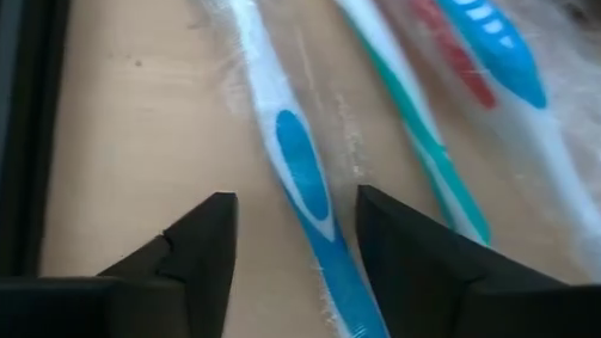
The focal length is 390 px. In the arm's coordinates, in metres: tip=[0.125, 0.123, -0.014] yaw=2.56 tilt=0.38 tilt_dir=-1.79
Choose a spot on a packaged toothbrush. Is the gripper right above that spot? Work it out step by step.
Packaged toothbrush: at (478, 0)
Going straight down, the gripper lands at: (297, 193)
Error right in the image ≈ 0.049 m
Error up in the image ≈ 0.055 m
Image right, in the arm's axes = (cos(yaw), sin(yaw)) = (cos(2.56), sin(2.56)) = (-0.836, 0.549)
Image up, in the arm's axes = (-sin(yaw), cos(yaw)) = (-0.549, -0.836)
Move = error right × image right + error up × image up = 0.049 × (-0.836, 0.549) + 0.055 × (-0.549, -0.836) = (-0.071, -0.019) m
Goal = tip + move = (0.125, 0.123) + (-0.071, -0.019) = (0.054, 0.104) m
Length of the move = √((-0.071)² + (-0.019)²) = 0.073 m
Lined up (within 0.02 m)? 0.073 ≥ 0.02, so no
